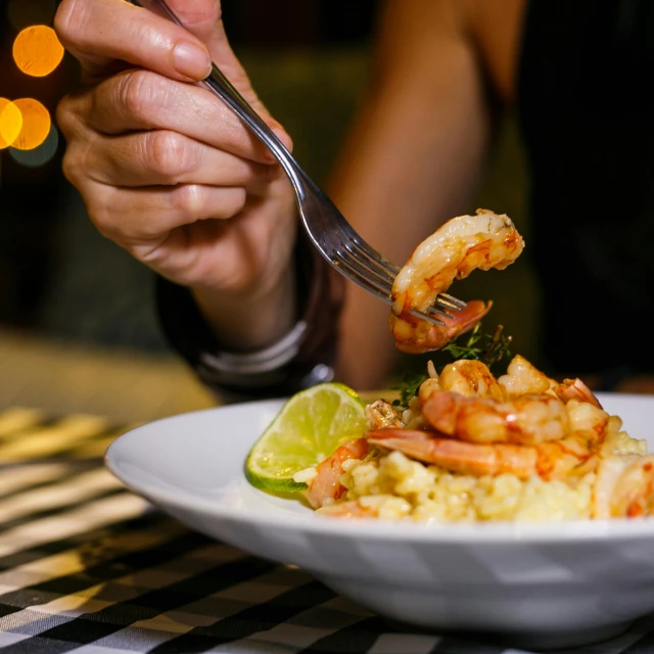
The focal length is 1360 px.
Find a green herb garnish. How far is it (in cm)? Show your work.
Pixel: (457, 352)
Edge pixels: (393, 389), (510, 336)
Span in the image = √((510 - 393)² + (389 - 336)²) = 128 px
True span ≈ 4.8 cm
Distance from the camera = focal length · true span / span in the image = 1360 · 4.8 / 128 = 51.0 cm
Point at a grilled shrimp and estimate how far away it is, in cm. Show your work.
Pixel: (491, 454)
Edge pixels: (368, 441), (595, 464)
Span in the image = √((595 - 368)² + (464 - 441)²) = 228 px
True span ≈ 6.9 cm
Distance from the camera = focal length · true span / span in the image = 1360 · 6.9 / 228 = 41.2 cm
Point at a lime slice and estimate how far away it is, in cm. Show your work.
Pixel: (305, 435)
Edge pixels: (250, 482), (354, 391)
Span in the image = √((354 - 250)² + (482 - 391)²) = 138 px
True span ≈ 5.4 cm
Distance from the camera = focal length · true span / span in the image = 1360 · 5.4 / 138 = 53.2 cm
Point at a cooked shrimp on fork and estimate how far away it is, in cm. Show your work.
Pixel: (442, 270)
Edge pixels: (395, 345), (499, 215)
Span in the image = √((499 - 395)² + (345 - 215)²) = 166 px
True span ≈ 6.0 cm
Distance from the camera = focal length · true span / span in the image = 1360 · 6.0 / 166 = 49.2 cm
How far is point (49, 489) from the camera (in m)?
0.610
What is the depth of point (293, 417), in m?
0.538
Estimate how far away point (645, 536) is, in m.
0.349
